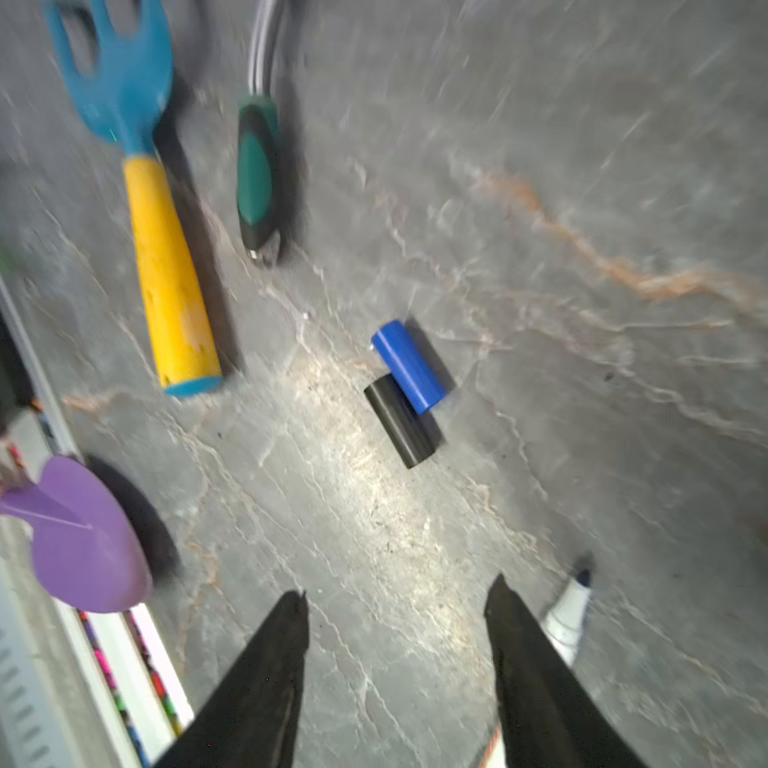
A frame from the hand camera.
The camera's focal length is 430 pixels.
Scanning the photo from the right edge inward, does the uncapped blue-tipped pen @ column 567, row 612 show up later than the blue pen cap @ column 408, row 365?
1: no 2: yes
1

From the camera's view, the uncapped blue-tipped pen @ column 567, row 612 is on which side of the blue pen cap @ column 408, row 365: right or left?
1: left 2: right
2

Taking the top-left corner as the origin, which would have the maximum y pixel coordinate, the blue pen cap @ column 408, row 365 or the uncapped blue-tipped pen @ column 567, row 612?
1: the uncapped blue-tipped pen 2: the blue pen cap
1

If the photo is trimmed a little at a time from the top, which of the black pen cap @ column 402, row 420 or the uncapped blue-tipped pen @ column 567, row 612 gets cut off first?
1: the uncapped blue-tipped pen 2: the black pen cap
2

